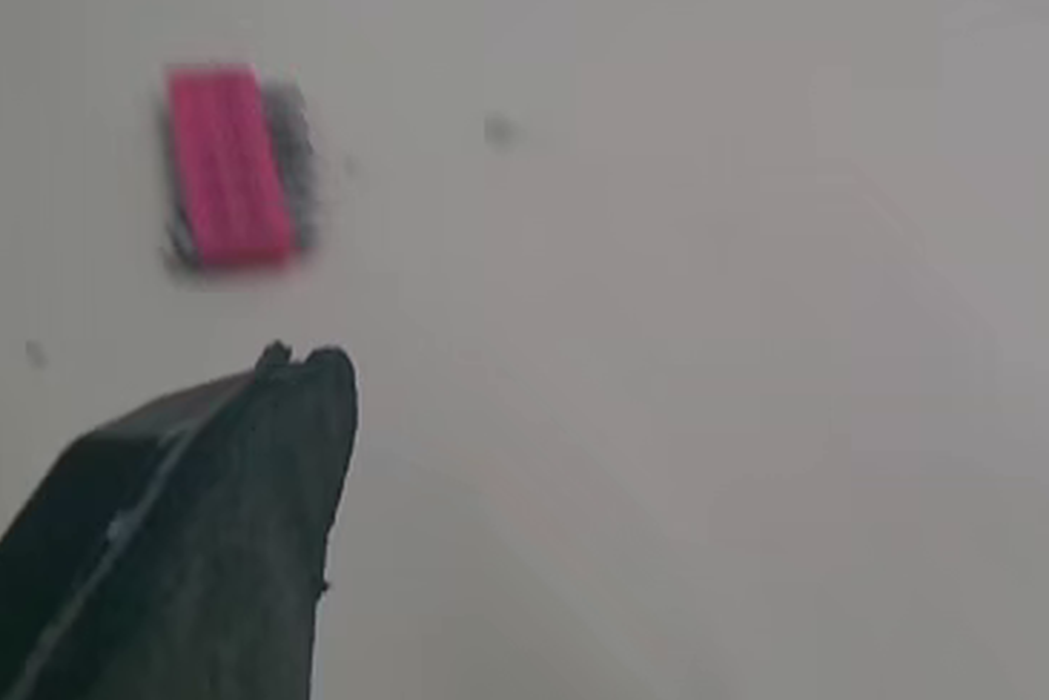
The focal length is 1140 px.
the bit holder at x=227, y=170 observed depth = 224 mm
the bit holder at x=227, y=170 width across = 28 mm
